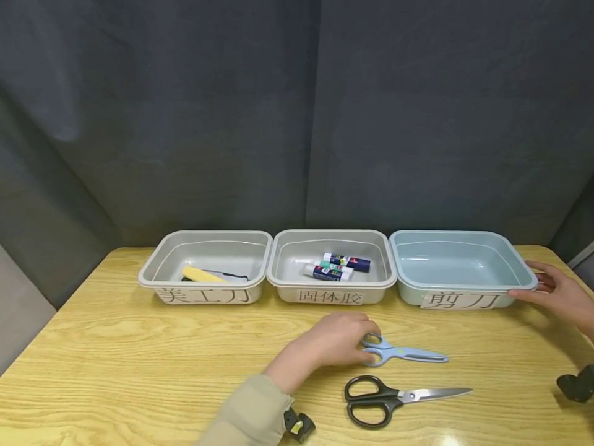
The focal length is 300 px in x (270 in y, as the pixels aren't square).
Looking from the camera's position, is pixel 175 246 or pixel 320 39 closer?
pixel 320 39

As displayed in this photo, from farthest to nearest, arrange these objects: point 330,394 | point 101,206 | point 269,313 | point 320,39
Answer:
point 101,206, point 269,313, point 330,394, point 320,39

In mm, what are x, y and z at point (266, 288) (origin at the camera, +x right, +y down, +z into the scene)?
(-58, 139, 579)

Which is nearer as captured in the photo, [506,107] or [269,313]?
[506,107]

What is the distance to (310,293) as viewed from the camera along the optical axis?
525 millimetres

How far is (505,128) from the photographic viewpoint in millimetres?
464

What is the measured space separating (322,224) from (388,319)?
0.238 m

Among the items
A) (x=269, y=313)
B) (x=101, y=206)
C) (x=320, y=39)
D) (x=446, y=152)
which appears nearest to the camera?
(x=320, y=39)

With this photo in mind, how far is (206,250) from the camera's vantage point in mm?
720

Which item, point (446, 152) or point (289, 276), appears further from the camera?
point (289, 276)

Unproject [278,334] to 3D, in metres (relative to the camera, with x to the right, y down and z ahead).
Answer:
(-0.031, 0.207, 0.511)

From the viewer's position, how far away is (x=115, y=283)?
0.651 m

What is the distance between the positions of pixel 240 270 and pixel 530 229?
61.1 cm

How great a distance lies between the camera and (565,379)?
0.370 metres

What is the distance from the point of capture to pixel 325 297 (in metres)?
0.528

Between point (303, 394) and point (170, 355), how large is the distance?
225mm

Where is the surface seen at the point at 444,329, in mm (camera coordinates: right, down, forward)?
(243, 195, 488)

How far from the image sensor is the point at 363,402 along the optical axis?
40.3 cm

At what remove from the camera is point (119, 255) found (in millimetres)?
729

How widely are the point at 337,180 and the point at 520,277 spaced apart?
0.361 m

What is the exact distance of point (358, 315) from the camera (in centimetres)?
44.5

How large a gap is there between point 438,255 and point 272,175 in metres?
0.365

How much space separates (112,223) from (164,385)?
392 millimetres
